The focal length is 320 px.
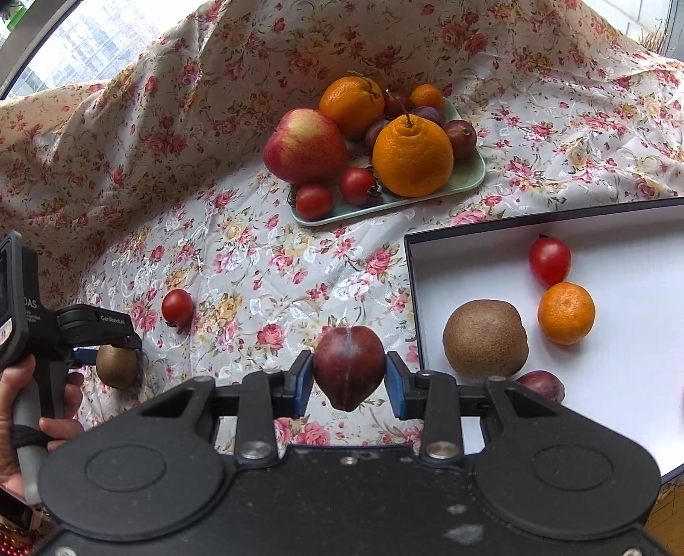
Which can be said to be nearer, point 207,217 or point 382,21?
point 382,21

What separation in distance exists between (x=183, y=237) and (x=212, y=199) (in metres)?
0.057

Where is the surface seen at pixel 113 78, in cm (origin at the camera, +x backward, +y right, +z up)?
(-25.6, -30.2, 25.7)

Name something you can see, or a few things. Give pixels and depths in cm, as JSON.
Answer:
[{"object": "dark red plum", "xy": [348, 362], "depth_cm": 11.3}, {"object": "mandarin", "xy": [566, 313], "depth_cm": 17.0}, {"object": "cherry tomato", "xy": [550, 260], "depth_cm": 19.2}, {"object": "apple", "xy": [305, 146], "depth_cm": 24.8}, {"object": "pale green plate", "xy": [470, 170], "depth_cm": 26.6}, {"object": "kiwi", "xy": [484, 338], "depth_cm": 17.3}]

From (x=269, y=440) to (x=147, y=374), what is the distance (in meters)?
0.305

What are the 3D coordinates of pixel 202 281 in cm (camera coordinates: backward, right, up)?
(-30.2, -15.2, -0.1)

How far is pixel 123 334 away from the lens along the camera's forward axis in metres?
0.222

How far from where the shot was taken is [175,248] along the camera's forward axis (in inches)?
13.17

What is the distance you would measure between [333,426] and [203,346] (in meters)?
0.145

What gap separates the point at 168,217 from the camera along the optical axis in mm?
362

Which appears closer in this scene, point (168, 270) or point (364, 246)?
point (364, 246)

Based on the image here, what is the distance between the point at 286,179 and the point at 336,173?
0.152 ft

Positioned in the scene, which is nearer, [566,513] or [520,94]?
[566,513]

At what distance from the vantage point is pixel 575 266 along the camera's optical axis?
0.208m

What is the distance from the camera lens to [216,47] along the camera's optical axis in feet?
0.806

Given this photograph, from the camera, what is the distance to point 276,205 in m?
0.315

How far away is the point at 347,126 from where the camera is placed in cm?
28.4

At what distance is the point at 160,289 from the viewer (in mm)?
316
